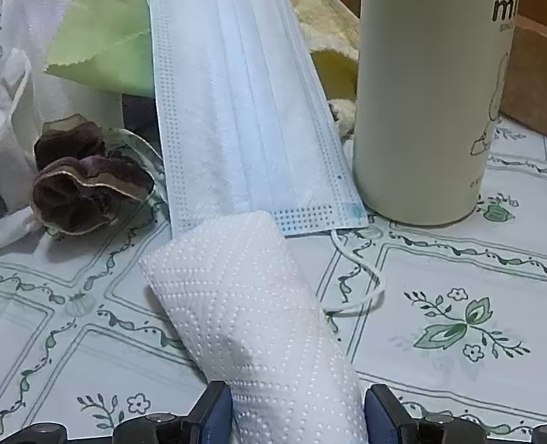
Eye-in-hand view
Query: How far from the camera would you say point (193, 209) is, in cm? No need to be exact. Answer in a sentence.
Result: The distance from the camera to point (193, 209) is 22 centimetres.
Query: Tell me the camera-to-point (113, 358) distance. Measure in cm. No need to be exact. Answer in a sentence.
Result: The range from the camera to point (113, 358) is 19 centimetres.
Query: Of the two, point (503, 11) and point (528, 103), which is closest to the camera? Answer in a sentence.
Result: Between point (503, 11) and point (528, 103), the one more in the foreground is point (503, 11).
